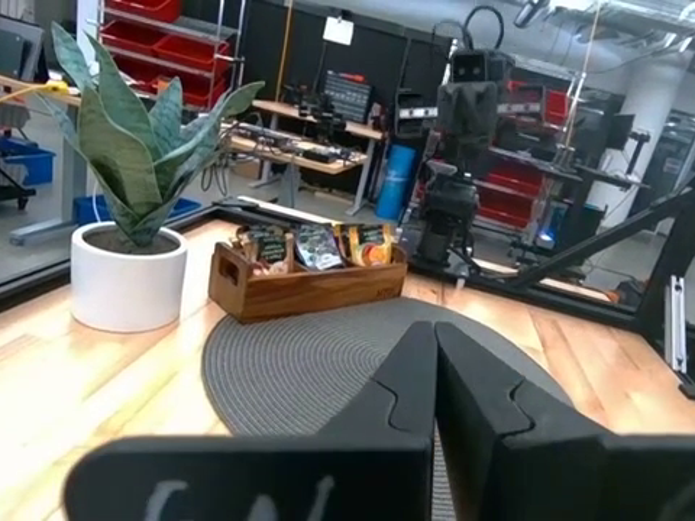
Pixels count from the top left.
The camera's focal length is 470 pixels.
In this image, which is closer: pixel (359, 337) or pixel (378, 269)? Answer: pixel (359, 337)
In this image, which is closer: the wooden tray at (304, 291) or pixel (280, 403)? Answer: pixel (280, 403)
In this image, which is closer: pixel (259, 217) or pixel (584, 39)? Answer: pixel (259, 217)
How far away from the viewer does pixel (275, 96) sit? Answer: around 482.9 centimetres
What's the distance to pixel (232, 32) from the camera position? Answer: around 469.7 centimetres
Checking: how far is pixel (378, 269) from the wooden tray at (304, 291)? Answer: around 11.7 centimetres
